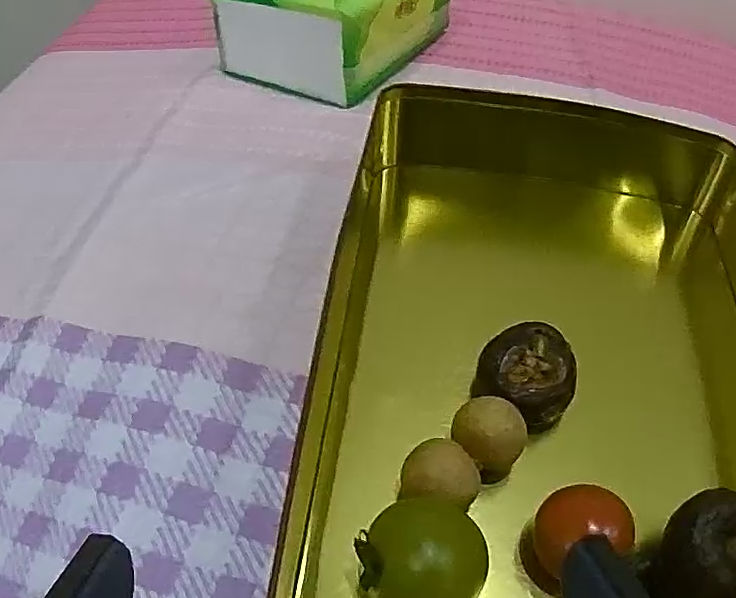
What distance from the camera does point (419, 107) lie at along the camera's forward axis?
0.893 feet

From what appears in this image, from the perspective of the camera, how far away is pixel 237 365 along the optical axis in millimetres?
226

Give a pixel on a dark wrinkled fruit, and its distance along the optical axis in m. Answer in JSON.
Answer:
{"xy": [524, 373], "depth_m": 0.201}

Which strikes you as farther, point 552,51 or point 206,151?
point 552,51

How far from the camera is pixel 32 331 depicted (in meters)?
0.238

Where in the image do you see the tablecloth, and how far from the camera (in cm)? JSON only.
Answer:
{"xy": [31, 294], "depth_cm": 25.2}

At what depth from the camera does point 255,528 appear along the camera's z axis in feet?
0.614

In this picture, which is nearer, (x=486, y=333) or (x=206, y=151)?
(x=486, y=333)

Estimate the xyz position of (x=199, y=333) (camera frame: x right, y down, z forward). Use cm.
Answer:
(-6.6, 1.3, 23.6)

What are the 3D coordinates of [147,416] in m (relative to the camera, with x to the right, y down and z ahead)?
(-0.080, 0.041, 0.211)

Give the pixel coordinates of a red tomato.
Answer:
(583, 522)

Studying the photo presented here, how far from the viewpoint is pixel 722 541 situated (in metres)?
0.154

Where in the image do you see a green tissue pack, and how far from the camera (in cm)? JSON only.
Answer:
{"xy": [337, 21], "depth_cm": 30.3}

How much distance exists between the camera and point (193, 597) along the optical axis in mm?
171

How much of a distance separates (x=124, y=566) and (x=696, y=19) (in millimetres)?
546

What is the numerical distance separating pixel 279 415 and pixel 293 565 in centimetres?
8.2

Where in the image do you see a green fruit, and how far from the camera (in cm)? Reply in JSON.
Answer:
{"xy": [429, 565], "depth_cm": 14.9}

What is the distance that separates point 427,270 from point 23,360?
0.569 feet

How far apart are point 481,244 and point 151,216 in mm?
154

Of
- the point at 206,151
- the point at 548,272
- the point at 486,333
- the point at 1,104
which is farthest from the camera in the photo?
the point at 1,104

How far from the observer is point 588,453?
7.99 inches

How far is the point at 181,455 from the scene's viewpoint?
202mm
